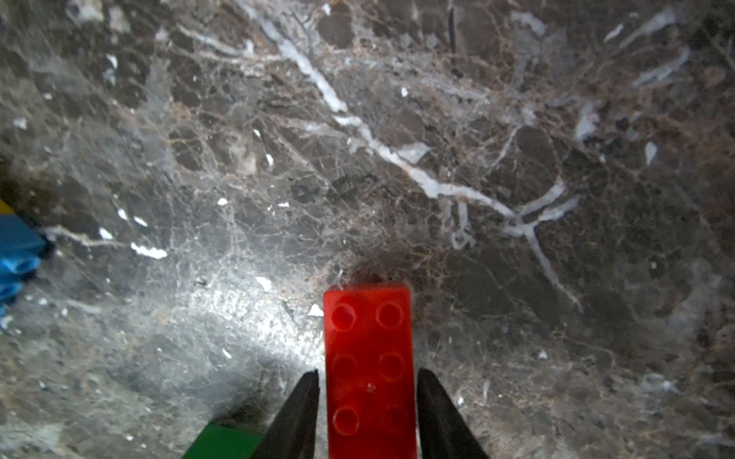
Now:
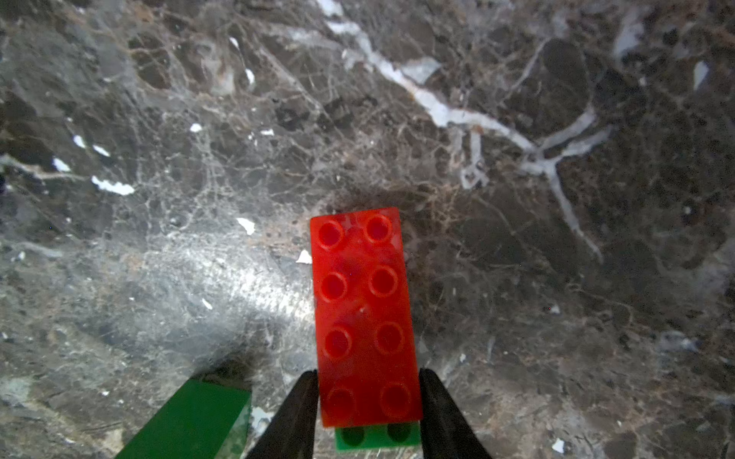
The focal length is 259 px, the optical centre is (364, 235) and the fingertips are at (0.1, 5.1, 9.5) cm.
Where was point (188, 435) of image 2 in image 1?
out of view
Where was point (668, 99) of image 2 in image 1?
[625, 172]
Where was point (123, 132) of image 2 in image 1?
[160, 206]
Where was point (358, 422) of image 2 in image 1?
out of view
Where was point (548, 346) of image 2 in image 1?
[539, 389]
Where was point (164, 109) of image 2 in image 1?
[195, 187]
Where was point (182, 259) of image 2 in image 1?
[206, 313]
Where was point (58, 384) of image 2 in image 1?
[86, 430]
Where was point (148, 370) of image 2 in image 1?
[170, 415]
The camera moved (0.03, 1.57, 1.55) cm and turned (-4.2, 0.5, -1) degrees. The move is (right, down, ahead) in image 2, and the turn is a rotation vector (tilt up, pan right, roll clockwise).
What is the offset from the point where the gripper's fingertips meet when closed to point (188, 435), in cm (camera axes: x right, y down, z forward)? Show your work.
In image 1: out of view, so can't triangulate
Depth ≈ 10.1 cm
Right of the camera ≈ -6.9 cm
Down from the camera ≈ 7.3 cm
Offset = (right, down, depth) − fingertips = (-6.9, 7.3, 10.1) − (0.1, 5.1, 9.5) = (-7.0, 2.2, 0.6) cm
Between the fingers? no
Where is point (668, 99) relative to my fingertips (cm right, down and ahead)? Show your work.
In image 1: (625, 172)
Lens distortion: small
Without the rotation = (625, 172) rotated by (4.2, -0.5, 1) degrees = (627, 157)
Disparity in y = 157 − 99 = 58 px
Pixels from centre = 157 − 235 = -78 px
Depth = (focal length × move down − pixels from centre × move ahead) / disparity = (259 × 1.57 − (-78) × 1.55) / 58 = (406.63 − (-120.9)) / 58 = 527.53 / 58 = 9.1 cm
Right of the camera ≈ 10.7 cm
Down from the camera ≈ -4.5 cm
Offset = (right, down, depth) − fingertips = (10.7, -4.5, 9.1) − (0.1, 5.1, 9.5) = (10.6, -9.6, -0.4) cm
Between the fingers? no
